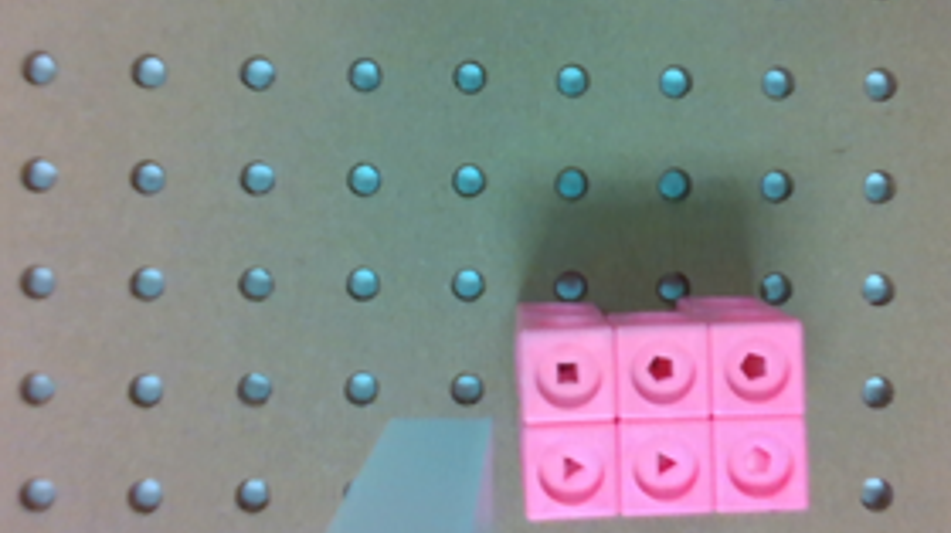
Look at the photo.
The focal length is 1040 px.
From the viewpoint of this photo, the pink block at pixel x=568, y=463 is 22 centimetres away.
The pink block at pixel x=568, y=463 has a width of 2 centimetres.
